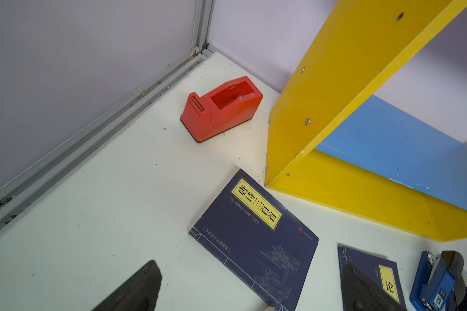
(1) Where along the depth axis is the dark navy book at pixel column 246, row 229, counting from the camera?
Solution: The dark navy book at pixel column 246, row 229 sits about 30.5cm away.
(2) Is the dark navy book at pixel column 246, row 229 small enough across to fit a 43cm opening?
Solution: yes
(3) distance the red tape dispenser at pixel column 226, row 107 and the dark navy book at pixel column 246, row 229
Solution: Estimated: 20.3cm.
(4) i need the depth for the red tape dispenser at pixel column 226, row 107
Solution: I'd say 34.2cm.
